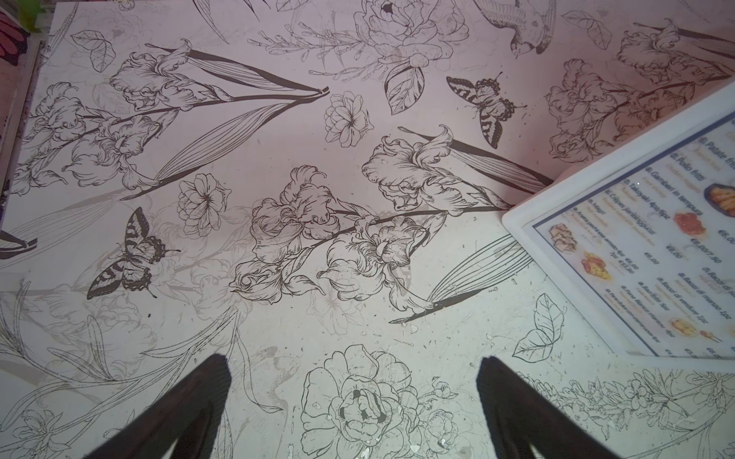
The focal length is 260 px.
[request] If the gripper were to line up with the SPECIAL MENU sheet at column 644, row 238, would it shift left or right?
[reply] Right
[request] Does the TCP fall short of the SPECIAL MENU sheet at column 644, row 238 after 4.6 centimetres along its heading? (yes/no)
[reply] Yes
